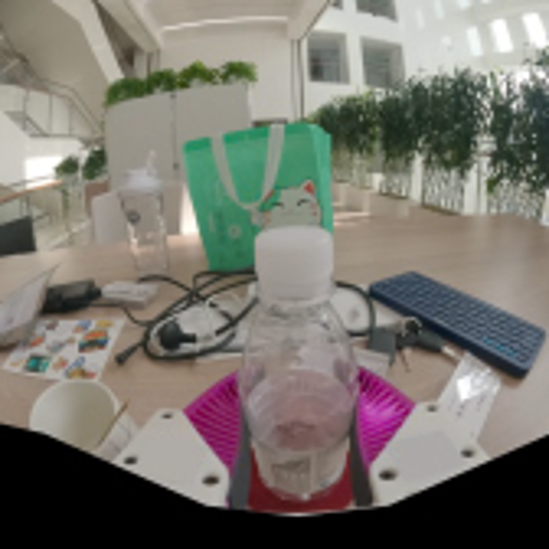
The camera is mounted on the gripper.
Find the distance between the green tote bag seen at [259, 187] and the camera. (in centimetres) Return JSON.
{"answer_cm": 45}
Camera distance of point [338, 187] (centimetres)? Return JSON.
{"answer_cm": 400}
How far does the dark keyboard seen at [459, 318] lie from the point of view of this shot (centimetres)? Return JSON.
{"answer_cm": 31}
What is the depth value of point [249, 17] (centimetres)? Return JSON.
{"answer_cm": 507}
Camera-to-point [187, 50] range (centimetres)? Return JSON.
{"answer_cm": 545}
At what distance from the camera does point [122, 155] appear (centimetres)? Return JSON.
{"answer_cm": 233}
